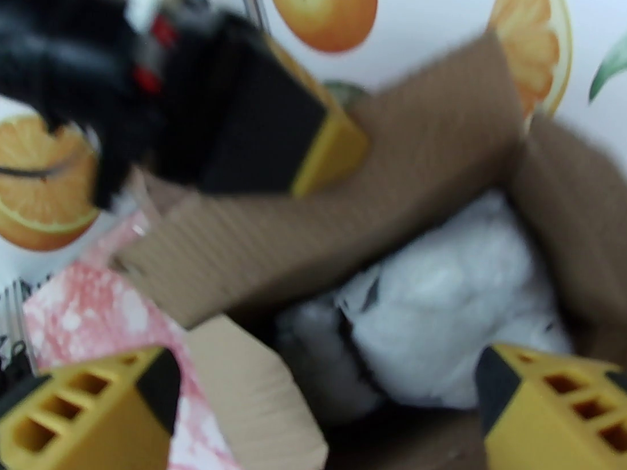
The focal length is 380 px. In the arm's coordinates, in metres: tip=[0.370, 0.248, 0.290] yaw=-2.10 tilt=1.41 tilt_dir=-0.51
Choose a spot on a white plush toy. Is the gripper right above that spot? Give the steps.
White plush toy: pixel (443, 313)
Going straight down, the gripper lands at: (372, 463)
Offset right in the picture ≈ 0.047 m
Offset up in the picture ≈ 0.072 m
Picture right, in the arm's axes = (cos(yaw), sin(yaw)) = (cos(-2.10), sin(-2.10)) = (-0.505, -0.863)
Picture up, in the arm's axes = (-sin(yaw), cos(yaw)) = (0.863, -0.505)
Move = offset right × picture right + offset up × picture up = 0.047 × (-0.505, -0.863) + 0.072 × (0.863, -0.505) = (0.038, -0.077) m
Target = tip + move = (0.370, 0.248) + (0.038, -0.077) = (0.408, 0.171) m
Distance to move = √(0.038² + (-0.077)²) = 0.086 m
Lined up (within 0.02 m)? 0.086 ≥ 0.02, so no
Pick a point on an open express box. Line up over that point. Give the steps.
Open express box: pixel (454, 140)
Going straight down, the gripper lands at: (372, 463)
Offset right in the picture ≈ 0.060 m
Offset up in the picture ≈ 0.111 m
Picture right, in the arm's axes = (cos(yaw), sin(yaw)) = (cos(-2.10), sin(-2.10)) = (-0.505, -0.863)
Picture up, in the arm's axes = (-sin(yaw), cos(yaw)) = (0.863, -0.505)
Move = offset right × picture right + offset up × picture up = 0.060 × (-0.505, -0.863) + 0.111 × (0.863, -0.505) = (0.065, -0.108) m
Target = tip + move = (0.370, 0.248) + (0.065, -0.108) = (0.435, 0.140) m
Distance to move = √(0.065² + (-0.108)²) = 0.126 m
Lined up before moving (within 0.02 m)? 0.126 ≥ 0.02, so no
